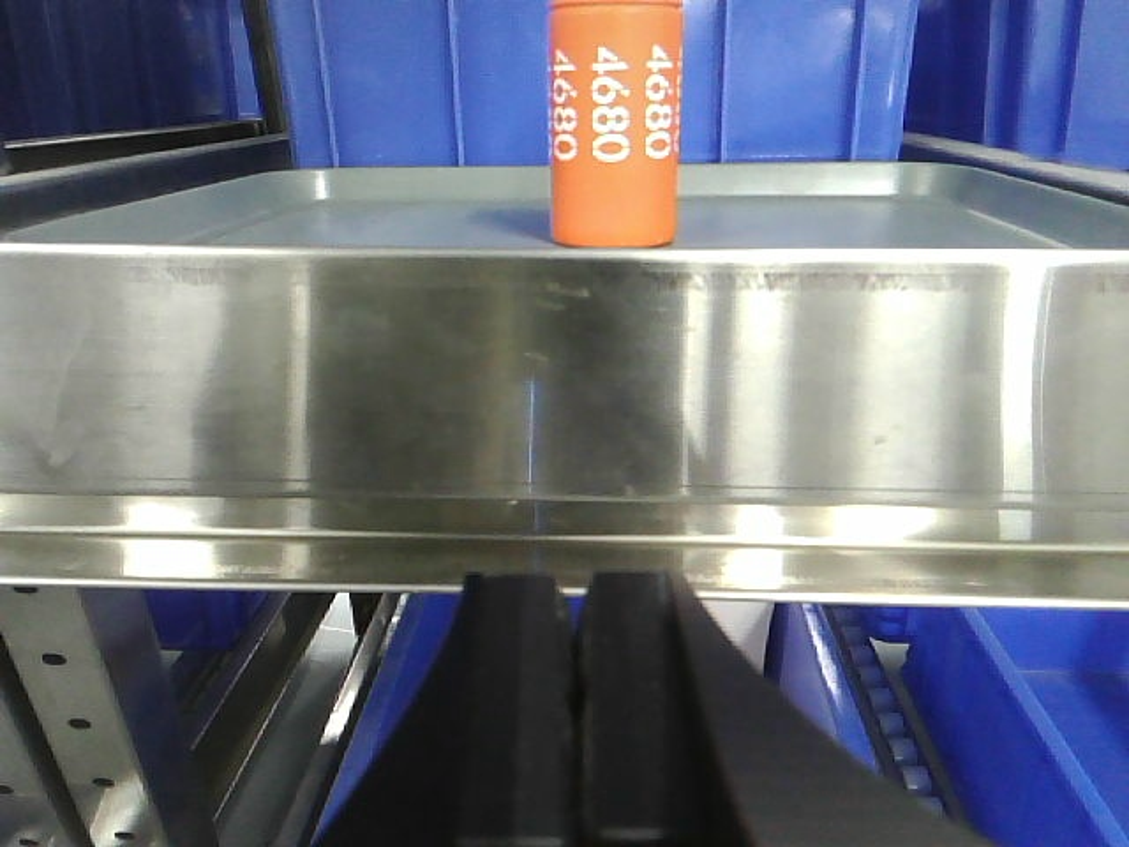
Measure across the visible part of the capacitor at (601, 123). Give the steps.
Real size ≈ 4.4 cm
Opposite edges: (551, 123), (678, 123)
Size in the image = 678 - 551 = 127 px
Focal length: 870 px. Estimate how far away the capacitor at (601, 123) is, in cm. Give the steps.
Depth = focal length · real size / size in the image = 870 · 4.4 / 127 = 30.1 cm
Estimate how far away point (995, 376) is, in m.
0.220
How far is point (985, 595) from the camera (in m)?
0.245
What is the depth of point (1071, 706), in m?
0.880
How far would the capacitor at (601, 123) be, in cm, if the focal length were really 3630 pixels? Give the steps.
Depth = focal length · real size / size in the image = 3630 · 4.4 / 127 = 125.8 cm
